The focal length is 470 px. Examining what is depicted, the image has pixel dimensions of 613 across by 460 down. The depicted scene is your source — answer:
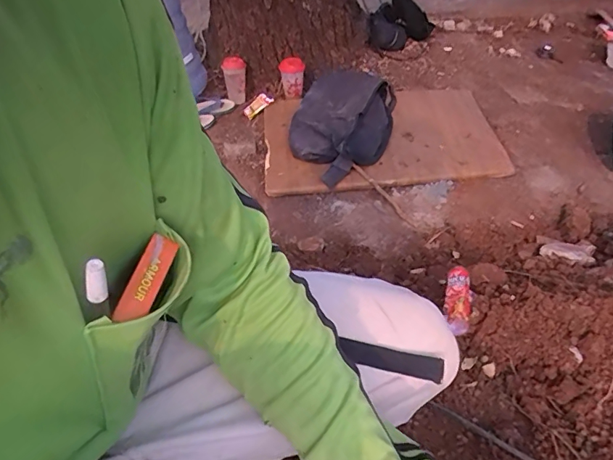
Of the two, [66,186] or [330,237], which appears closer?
[66,186]

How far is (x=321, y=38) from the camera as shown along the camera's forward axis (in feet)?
5.724

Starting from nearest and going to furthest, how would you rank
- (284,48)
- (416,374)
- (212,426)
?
1. (212,426)
2. (416,374)
3. (284,48)

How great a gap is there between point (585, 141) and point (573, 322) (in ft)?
3.030

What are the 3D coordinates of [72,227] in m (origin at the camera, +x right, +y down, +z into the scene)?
(-0.107, -0.001, 0.216)

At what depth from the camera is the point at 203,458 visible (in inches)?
14.71

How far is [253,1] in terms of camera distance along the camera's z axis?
1.609 metres

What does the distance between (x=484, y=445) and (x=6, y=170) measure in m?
0.684

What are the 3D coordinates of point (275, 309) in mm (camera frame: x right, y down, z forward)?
(-24, 62, 367)

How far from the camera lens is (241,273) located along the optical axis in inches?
14.27

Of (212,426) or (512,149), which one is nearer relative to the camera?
(212,426)

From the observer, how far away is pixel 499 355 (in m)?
0.787

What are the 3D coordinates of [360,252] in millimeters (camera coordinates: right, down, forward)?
(139, 58, 1203)

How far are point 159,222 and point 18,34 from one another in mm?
127

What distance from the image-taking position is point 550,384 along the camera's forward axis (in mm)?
740

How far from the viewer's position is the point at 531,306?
0.810 meters

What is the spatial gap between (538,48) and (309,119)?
1.280 metres

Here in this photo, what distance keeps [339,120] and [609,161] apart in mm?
800

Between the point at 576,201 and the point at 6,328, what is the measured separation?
1.395 m

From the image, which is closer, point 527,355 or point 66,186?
point 66,186

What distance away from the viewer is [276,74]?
178.2cm

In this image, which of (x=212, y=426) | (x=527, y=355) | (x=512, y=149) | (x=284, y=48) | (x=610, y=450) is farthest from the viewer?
(x=284, y=48)

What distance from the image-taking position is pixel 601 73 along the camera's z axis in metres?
1.816
